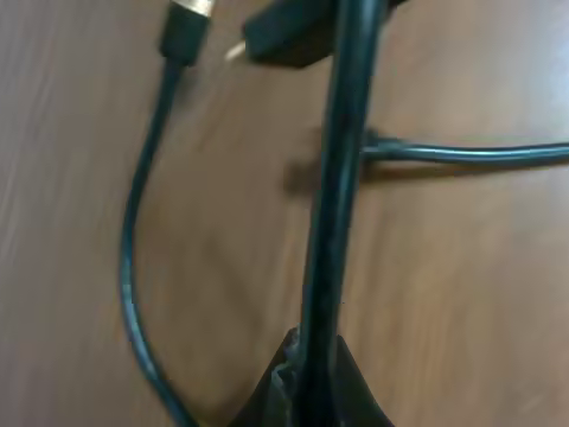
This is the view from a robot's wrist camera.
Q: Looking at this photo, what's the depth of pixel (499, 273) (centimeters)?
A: 12.2 centimeters.
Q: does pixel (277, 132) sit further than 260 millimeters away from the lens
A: No.
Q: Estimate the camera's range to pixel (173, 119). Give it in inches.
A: 7.0 inches.
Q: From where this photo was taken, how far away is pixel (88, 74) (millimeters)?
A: 202 millimeters.
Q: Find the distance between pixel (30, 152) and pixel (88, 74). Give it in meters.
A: 0.050 meters.
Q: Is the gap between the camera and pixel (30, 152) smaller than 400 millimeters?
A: Yes.
